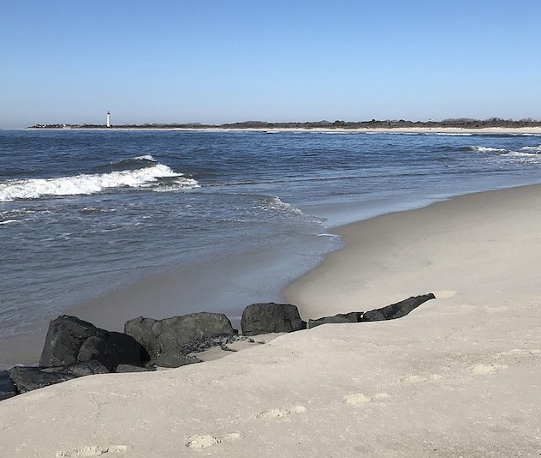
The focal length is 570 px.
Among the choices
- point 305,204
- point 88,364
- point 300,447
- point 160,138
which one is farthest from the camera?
point 160,138

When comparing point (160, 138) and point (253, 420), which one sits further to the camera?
point (160, 138)

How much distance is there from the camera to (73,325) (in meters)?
5.33

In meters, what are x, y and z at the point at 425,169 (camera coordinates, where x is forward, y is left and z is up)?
(28.42, -7.67, 2.95)

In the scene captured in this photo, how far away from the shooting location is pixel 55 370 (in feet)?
15.8

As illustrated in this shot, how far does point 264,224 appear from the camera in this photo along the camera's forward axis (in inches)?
497

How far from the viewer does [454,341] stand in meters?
4.73

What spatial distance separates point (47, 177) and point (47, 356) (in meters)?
19.9

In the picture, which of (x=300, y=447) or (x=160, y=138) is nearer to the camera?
(x=300, y=447)

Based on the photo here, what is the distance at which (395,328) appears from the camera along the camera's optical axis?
5168mm

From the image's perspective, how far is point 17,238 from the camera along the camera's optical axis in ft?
36.1

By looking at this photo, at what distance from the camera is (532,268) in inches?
301

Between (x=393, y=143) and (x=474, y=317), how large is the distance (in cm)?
5557

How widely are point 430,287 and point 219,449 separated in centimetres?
501

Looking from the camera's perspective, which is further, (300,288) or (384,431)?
(300,288)

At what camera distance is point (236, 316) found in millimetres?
6875

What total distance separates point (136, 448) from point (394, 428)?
1.46 meters

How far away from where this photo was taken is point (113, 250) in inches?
395

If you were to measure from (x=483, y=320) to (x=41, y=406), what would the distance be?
3788 millimetres

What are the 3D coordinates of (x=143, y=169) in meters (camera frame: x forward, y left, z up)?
(27.02, 6.00, 2.81)

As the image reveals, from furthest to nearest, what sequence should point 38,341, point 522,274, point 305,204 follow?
point 305,204
point 522,274
point 38,341

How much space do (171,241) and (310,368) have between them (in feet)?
23.0

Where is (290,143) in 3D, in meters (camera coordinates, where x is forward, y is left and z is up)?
(60.94, -2.14, 9.06)
